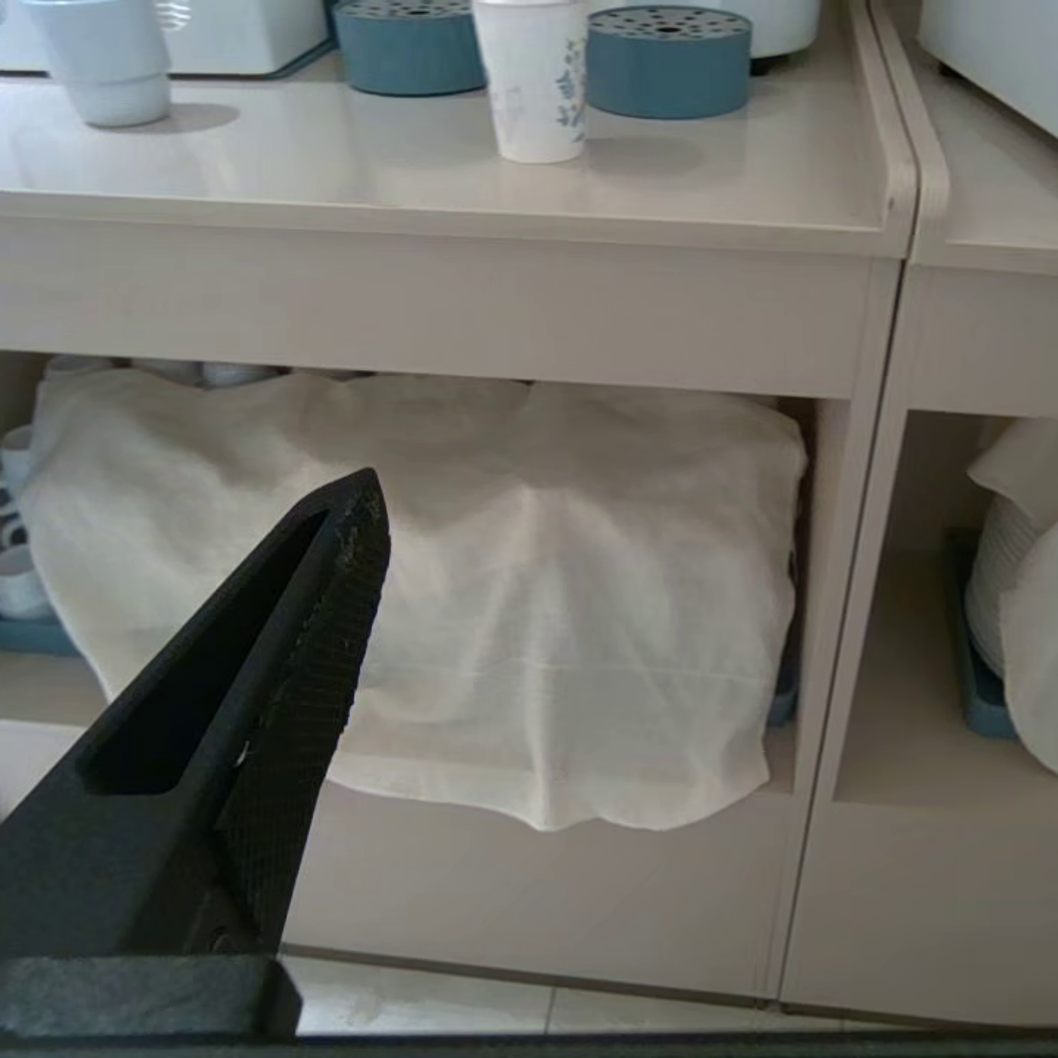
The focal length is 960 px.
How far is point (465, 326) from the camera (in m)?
0.558
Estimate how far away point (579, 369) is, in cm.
56.7
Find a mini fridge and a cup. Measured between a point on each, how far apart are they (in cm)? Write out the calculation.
Mini fridge: pixel (1016, 68), depth ~ 62.1 cm
Cup: pixel (532, 77), depth ~ 54.1 cm
Gap across the image ~ 30.6 cm
Depth gap = 62.1 - 54.1 = 8.0 cm
Total distance = sqrt(gap across the image**2 + depth gap**2) = sqrt(30.6**2 + 8.0**2) = 31.6 cm
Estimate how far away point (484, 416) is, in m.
0.883
